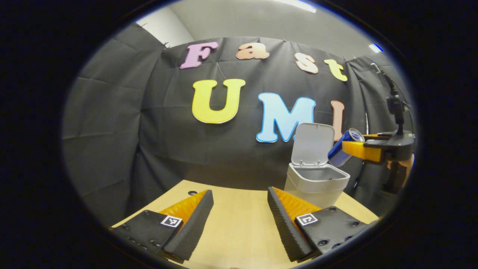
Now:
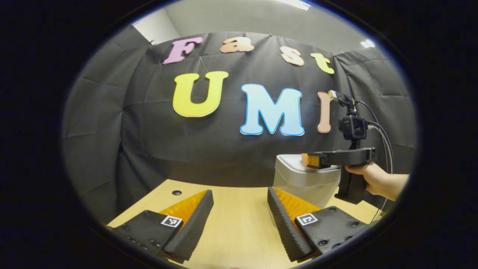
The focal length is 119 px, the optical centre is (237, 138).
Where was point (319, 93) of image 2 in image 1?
[332, 102]
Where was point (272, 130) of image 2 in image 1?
[286, 139]
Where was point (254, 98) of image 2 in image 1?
[270, 107]
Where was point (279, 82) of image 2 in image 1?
[294, 91]
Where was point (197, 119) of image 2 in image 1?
[215, 125]
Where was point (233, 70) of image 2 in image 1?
[250, 78]
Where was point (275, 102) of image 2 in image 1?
[289, 111]
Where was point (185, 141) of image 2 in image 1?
[203, 146]
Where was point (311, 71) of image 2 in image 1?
[325, 79]
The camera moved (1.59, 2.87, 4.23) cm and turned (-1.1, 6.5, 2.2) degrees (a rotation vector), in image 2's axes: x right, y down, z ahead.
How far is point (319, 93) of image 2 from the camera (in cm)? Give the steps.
In image 1: (332, 102)
Lens distortion: too large to triangulate
Estimated depth ≈ 68.0 cm
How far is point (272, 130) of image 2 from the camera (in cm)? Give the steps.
In image 1: (286, 139)
Lens distortion: small
Corrected for the turn = (286, 139) rotated by (1.1, -6.5, -2.2) degrees = (271, 135)
Shift in y = 135 - 130 = 5 px, too small to triangulate
Estimated depth ≈ 68.7 cm
